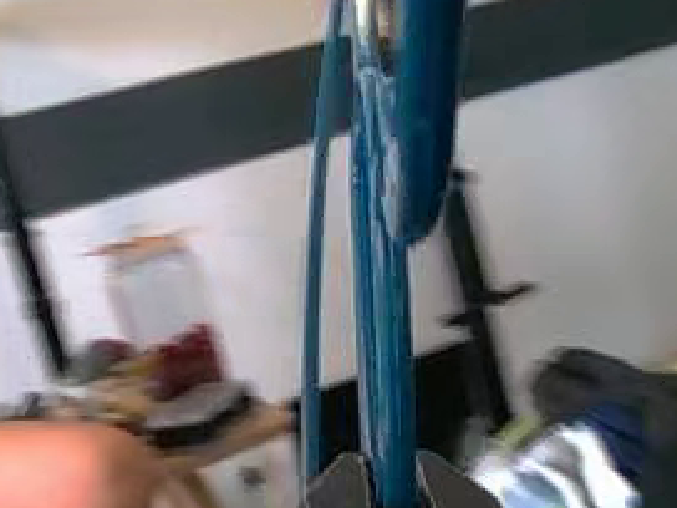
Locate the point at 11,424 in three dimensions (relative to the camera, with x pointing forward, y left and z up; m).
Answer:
(1.004, 0.337, -0.175)

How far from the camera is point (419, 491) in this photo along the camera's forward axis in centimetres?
9.0

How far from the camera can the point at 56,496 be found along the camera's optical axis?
0.935m

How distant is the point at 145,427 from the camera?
3.328 feet

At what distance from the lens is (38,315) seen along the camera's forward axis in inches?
45.03

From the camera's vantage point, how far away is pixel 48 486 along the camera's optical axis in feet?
3.080

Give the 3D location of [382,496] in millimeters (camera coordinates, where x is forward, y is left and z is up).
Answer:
(89, -4, -22)

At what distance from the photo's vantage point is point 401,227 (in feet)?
0.290

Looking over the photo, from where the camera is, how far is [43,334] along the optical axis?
3.758ft

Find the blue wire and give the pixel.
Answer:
(387, 205)

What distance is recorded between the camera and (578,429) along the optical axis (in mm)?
567
